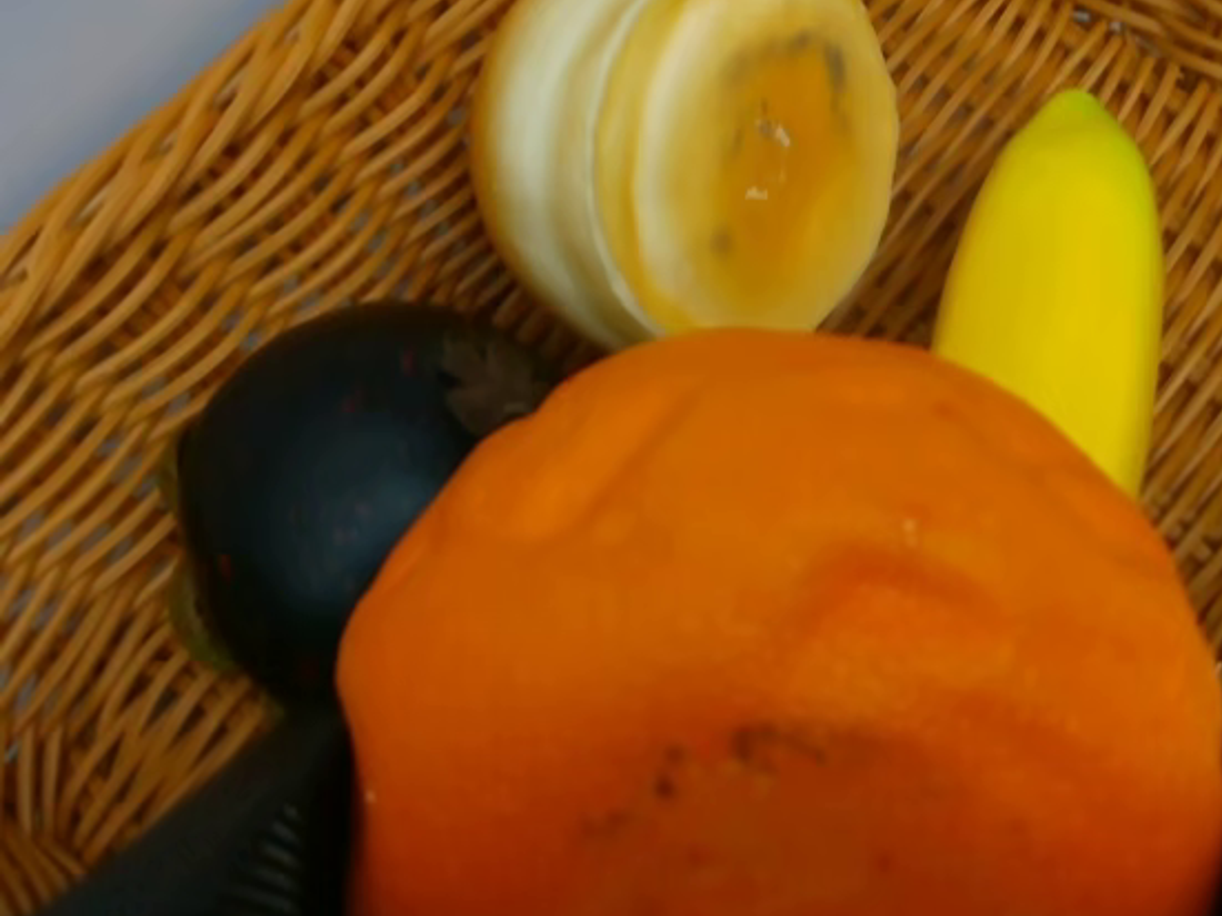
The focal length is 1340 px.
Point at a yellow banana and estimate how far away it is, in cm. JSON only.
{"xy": [1052, 278], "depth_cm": 19.9}
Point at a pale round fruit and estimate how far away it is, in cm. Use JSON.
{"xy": [688, 127], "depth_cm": 18.6}
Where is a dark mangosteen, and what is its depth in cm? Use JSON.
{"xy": [311, 482], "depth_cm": 16.6}
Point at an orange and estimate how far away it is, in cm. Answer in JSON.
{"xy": [777, 633], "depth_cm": 8.9}
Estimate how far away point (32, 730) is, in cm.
21.0
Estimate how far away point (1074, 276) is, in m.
0.199
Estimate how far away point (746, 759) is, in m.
0.089
